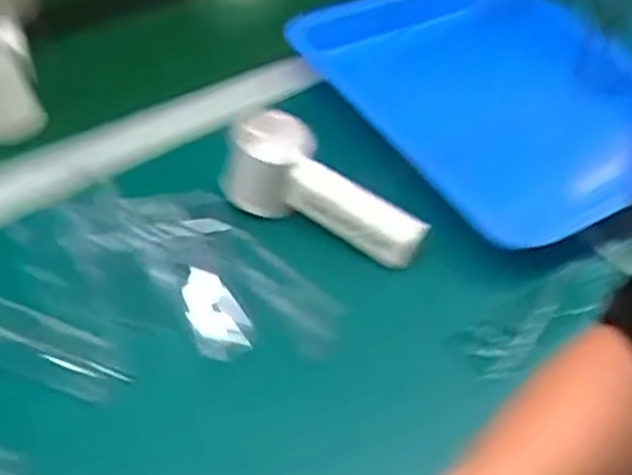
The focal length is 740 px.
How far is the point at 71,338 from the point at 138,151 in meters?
0.207

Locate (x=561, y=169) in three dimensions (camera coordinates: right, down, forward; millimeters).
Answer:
(288, -80, 868)

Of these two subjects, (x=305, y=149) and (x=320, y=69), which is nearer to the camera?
(x=305, y=149)

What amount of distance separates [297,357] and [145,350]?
9.6 cm

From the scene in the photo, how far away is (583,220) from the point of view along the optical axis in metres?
0.886

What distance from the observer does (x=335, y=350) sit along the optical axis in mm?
485

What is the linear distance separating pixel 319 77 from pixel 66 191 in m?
0.247

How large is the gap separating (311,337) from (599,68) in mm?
588

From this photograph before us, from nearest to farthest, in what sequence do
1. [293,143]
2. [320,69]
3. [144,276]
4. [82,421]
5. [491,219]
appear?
[82,421] < [144,276] < [293,143] < [320,69] < [491,219]

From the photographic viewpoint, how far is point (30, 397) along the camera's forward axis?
1.415ft

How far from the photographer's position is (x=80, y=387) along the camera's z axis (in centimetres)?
44.2

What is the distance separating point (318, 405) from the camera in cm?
47.8

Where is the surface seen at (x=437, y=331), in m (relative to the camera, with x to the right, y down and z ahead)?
(0.082, 0.063, 0.494)

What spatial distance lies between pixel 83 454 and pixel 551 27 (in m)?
0.679

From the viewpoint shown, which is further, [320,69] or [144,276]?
[320,69]

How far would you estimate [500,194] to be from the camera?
2.737ft

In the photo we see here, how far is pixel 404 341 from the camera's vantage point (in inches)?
19.42

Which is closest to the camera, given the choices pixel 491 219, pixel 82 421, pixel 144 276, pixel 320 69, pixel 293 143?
pixel 82 421

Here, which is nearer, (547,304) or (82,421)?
(82,421)

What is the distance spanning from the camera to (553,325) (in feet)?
1.625

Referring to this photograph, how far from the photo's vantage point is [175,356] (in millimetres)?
465

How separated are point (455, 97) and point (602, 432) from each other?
18.70 inches

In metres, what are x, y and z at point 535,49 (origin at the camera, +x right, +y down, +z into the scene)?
(0.244, -0.208, 0.831)
